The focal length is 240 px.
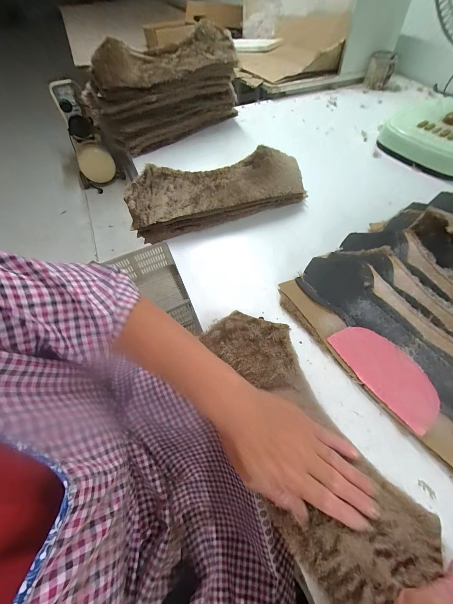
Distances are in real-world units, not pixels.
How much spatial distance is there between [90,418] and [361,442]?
0.305 metres

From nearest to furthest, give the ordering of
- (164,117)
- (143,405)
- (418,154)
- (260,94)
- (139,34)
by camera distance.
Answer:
1. (143,405)
2. (418,154)
3. (164,117)
4. (260,94)
5. (139,34)

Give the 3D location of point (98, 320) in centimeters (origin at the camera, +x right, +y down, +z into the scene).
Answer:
(-13.4, 1.9, 24.8)

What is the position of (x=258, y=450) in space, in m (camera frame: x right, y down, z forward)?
(0.031, 0.144, 0.230)

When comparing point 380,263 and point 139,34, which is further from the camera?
point 139,34

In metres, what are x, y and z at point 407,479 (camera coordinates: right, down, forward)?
(0.197, 0.193, 0.257)

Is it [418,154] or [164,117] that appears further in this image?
[164,117]

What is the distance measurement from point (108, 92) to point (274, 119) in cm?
48.6

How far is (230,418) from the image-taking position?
0.798 feet

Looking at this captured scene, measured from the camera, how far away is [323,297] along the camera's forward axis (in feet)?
1.145

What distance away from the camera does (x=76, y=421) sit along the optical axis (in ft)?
0.756

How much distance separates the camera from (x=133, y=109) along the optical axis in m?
0.568

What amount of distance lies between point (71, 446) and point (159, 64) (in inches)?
31.31

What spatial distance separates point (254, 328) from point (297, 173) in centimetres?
34.6

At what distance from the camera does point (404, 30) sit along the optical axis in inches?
33.56

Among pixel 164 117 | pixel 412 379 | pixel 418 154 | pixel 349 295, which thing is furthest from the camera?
pixel 164 117

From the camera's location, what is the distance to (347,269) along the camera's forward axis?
0.349m

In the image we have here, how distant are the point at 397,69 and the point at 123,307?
4.900ft

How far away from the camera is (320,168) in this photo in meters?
0.673

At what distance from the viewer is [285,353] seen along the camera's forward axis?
1.020ft

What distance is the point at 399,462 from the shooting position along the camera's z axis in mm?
265

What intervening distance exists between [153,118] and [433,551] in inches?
34.02

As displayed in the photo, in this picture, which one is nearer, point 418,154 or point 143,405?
point 143,405
